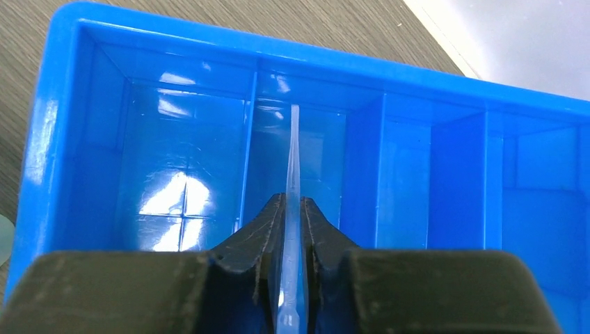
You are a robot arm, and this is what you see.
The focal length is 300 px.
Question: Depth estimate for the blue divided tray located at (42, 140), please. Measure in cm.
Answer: 12.4 cm.

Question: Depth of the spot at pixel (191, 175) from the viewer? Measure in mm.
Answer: 215 mm.

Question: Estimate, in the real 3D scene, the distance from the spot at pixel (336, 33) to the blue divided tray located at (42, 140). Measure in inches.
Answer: 8.7 in.

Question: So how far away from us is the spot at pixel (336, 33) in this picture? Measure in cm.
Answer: 25.8 cm.

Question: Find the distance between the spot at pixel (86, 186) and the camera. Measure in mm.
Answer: 155 mm.

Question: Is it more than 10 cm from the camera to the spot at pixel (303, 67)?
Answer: Yes.

